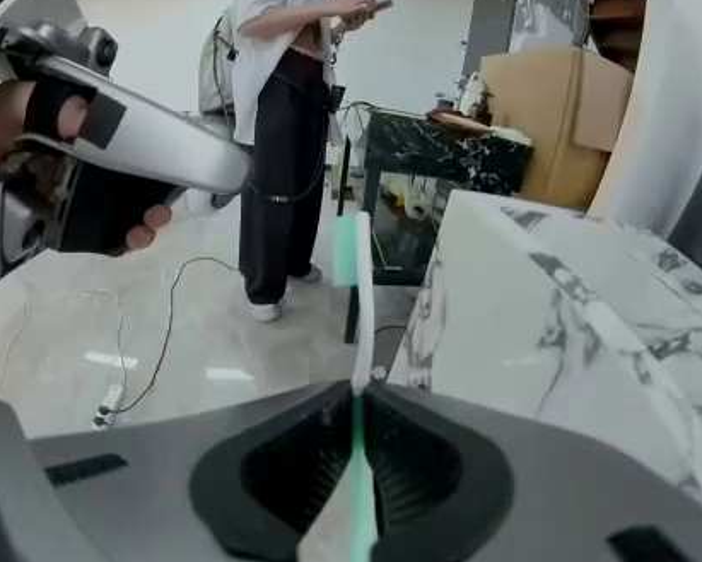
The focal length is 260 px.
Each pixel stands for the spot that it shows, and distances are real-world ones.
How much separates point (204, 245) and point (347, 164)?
1063 millimetres

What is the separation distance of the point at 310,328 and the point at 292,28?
1.096 metres

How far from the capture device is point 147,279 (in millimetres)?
1244

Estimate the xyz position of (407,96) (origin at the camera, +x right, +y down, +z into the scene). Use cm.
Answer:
(63.2, -211.3, 249.3)

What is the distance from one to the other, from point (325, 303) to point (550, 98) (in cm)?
119.9

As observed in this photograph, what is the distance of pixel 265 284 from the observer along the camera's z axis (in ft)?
3.445

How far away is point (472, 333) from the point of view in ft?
0.663

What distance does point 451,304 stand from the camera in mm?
239

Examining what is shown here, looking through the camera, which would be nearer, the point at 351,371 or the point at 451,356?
the point at 451,356

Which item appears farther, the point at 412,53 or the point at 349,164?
the point at 412,53

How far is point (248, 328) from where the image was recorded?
3.593ft

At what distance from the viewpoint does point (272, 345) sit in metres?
1.042

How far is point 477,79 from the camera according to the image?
30.13 inches

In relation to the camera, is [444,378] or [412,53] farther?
[412,53]

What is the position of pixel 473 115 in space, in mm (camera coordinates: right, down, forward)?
(440, -593, 760)

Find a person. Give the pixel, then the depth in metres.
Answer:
(289, 82), 0.628 metres

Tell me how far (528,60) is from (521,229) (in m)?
0.820

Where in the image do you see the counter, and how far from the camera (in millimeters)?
(583, 321), 102 millimeters

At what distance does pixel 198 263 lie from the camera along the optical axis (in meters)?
1.404
